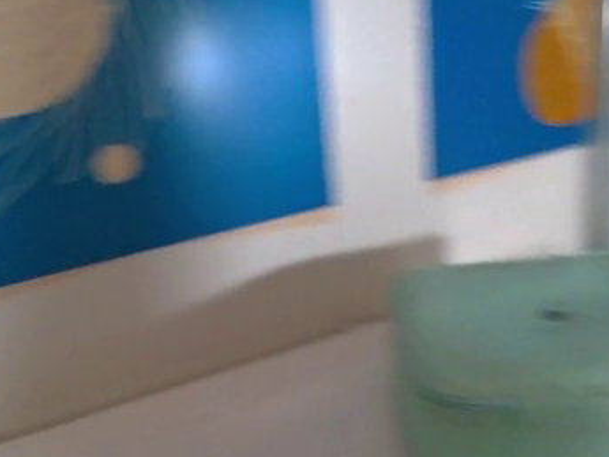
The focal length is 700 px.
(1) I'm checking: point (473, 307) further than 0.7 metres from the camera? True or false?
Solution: false
